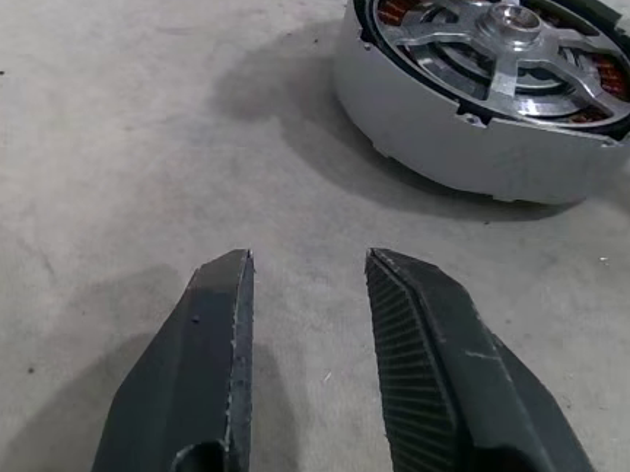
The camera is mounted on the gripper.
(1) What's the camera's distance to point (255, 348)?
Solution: 10.8 cm
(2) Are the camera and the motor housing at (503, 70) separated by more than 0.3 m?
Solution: No
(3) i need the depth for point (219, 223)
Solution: 12.6 cm
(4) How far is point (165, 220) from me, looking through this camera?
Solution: 12.4 cm
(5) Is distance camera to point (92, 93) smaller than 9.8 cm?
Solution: No
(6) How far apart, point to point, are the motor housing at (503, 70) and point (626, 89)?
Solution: 3.5 cm
